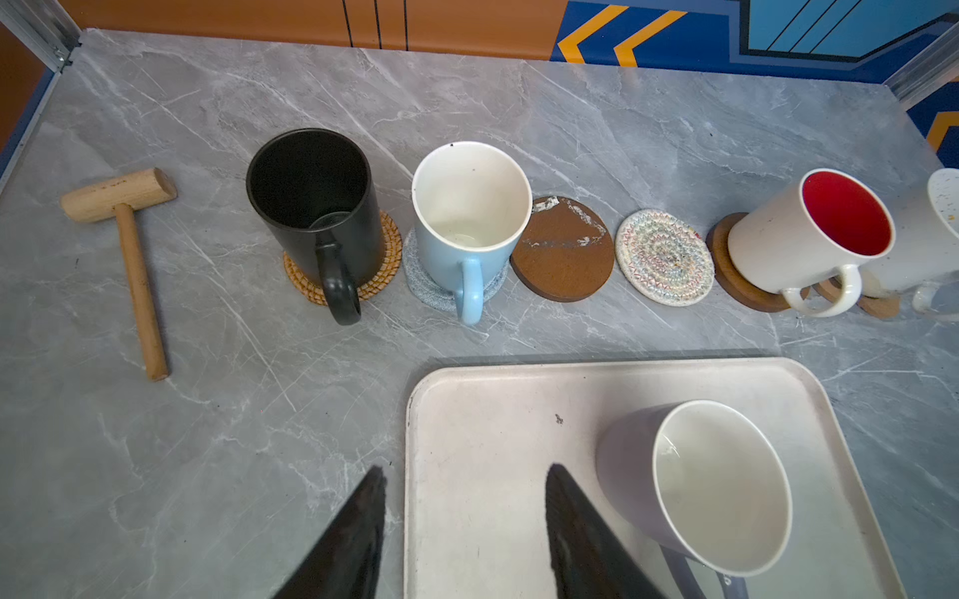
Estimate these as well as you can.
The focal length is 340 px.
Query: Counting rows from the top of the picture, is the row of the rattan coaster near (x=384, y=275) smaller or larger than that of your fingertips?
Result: The row number is smaller for the rattan coaster near (x=384, y=275).
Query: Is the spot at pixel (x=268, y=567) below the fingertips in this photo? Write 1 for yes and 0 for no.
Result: 1.
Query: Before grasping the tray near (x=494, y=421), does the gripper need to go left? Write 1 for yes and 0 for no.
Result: 0
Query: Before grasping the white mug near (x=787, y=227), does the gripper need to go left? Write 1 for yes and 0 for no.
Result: 0
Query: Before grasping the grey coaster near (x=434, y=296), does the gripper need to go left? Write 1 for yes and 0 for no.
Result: 1
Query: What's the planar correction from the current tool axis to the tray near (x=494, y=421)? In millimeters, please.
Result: Shift 25 mm right and 127 mm down.
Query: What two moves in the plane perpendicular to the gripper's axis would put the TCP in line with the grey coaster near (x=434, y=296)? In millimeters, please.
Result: It's 27 mm left and 53 mm down.
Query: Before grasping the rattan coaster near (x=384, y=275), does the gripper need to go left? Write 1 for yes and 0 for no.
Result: 1
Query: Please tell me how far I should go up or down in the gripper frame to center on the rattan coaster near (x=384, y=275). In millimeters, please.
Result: You'd move 39 mm down.
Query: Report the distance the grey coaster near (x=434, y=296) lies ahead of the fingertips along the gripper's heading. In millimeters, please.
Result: 215 mm or so.
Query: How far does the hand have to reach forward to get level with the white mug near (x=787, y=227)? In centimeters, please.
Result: Around 22.2 cm forward.
